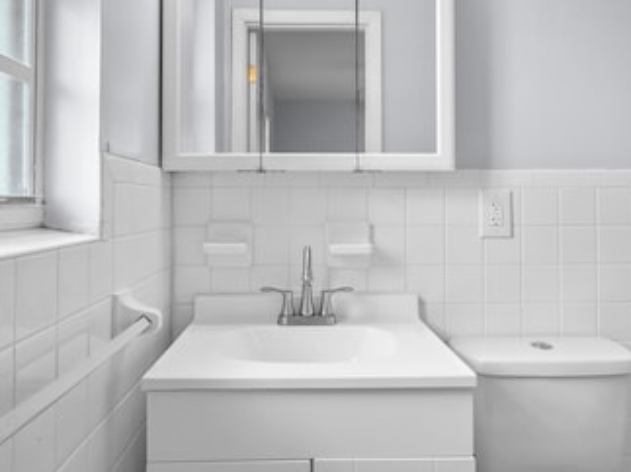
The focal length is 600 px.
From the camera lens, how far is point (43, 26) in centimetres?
101

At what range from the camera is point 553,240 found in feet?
5.23

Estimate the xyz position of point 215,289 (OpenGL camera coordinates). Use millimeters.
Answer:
(-260, -136, -1580)

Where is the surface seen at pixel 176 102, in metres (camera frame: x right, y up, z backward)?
(-0.35, 0.33, -1.48)

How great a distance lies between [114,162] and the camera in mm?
1073

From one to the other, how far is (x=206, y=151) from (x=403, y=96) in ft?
1.71

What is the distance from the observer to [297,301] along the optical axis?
1.57 metres

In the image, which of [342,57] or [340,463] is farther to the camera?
[342,57]

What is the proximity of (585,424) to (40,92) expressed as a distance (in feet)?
4.28

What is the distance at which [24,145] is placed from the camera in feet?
3.23

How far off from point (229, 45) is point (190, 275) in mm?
603

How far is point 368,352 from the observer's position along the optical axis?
1.43 metres

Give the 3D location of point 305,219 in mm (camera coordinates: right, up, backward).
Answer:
(-26, 46, -1574)

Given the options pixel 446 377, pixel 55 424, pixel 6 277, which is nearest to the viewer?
pixel 6 277

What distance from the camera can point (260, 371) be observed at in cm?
112

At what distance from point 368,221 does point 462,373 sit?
0.57 meters

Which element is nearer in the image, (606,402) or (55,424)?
(55,424)

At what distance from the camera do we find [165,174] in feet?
4.94

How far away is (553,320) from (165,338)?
100cm

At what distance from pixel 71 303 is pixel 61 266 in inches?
2.7

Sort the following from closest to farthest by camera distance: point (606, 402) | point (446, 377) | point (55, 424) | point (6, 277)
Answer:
point (6, 277)
point (55, 424)
point (446, 377)
point (606, 402)

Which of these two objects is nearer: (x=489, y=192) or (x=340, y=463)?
(x=340, y=463)

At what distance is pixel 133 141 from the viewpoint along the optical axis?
4.05 feet
